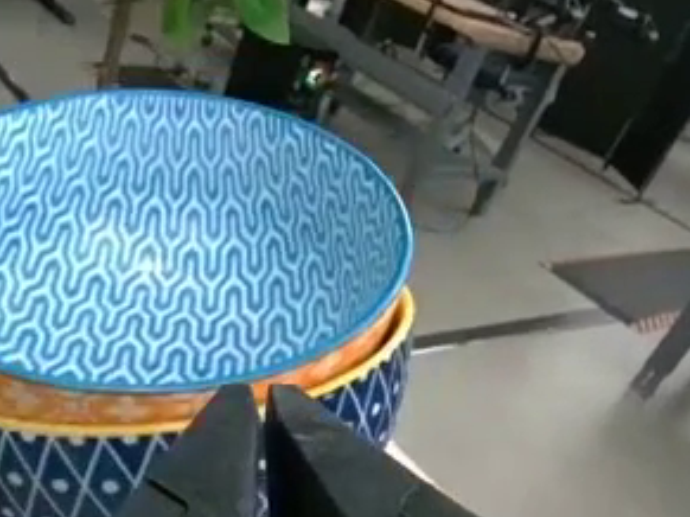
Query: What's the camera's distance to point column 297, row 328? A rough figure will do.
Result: approximately 198 mm
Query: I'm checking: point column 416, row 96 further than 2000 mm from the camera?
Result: yes
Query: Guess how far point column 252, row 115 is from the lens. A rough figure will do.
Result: approximately 217 mm
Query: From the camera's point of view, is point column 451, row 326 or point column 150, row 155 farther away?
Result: point column 451, row 326
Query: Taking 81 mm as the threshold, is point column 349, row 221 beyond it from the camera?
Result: yes
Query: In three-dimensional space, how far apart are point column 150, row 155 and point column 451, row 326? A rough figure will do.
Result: approximately 2558 mm
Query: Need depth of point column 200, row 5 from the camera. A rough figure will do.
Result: approximately 324 mm
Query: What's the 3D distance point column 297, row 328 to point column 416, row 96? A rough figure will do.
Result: approximately 3443 mm
